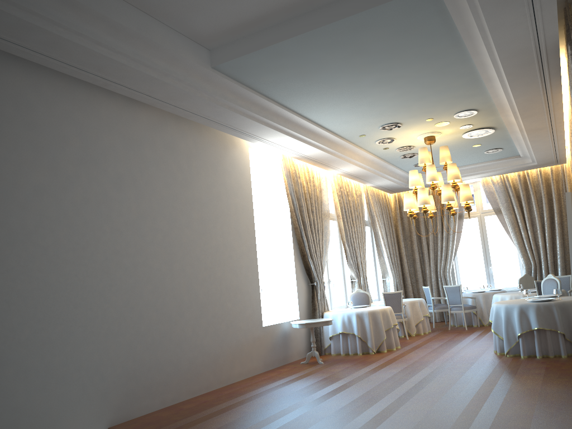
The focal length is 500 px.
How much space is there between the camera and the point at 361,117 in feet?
29.3

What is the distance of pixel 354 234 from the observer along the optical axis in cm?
1274

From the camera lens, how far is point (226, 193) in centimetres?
844

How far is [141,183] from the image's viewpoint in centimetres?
676

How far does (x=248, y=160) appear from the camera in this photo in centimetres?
921

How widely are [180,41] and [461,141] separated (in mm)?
7419

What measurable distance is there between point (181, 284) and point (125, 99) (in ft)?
8.81

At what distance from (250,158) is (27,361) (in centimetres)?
598

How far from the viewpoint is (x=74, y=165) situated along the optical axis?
19.2 ft

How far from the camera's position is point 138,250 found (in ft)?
21.4

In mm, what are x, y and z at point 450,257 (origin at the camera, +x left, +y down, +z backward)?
(-4851, 1277, -14608)

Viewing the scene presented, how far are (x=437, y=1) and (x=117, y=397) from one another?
228 inches

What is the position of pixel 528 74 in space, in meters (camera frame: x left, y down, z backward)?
(-3.40, -1.96, -6.94)

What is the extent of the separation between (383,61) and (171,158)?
333 cm

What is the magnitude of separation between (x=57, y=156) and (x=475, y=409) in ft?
17.5

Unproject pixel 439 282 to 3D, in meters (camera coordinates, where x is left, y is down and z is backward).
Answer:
(-4.59, 2.04, -14.78)

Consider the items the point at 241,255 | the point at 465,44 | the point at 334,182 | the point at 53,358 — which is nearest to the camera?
the point at 53,358

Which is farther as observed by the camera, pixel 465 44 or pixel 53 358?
pixel 465 44

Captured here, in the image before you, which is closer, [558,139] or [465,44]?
[465,44]

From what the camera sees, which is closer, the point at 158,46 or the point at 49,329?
the point at 49,329

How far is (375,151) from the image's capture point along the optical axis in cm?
1136

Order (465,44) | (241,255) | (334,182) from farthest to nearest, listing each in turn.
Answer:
(334,182)
(241,255)
(465,44)

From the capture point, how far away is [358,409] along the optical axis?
219 inches
